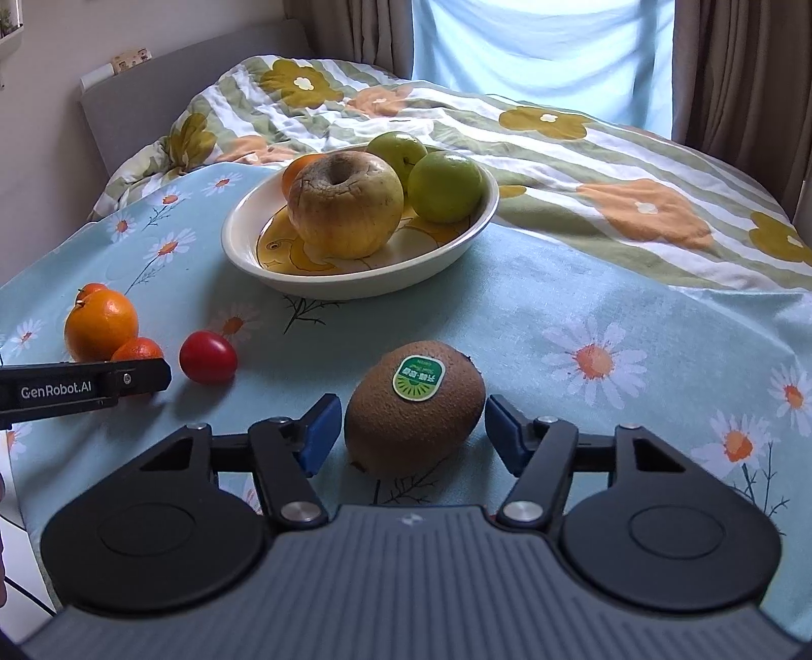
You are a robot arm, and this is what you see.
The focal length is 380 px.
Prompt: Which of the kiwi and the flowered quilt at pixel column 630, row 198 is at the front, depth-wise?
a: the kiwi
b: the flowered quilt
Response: a

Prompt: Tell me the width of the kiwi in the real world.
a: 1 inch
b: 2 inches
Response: b

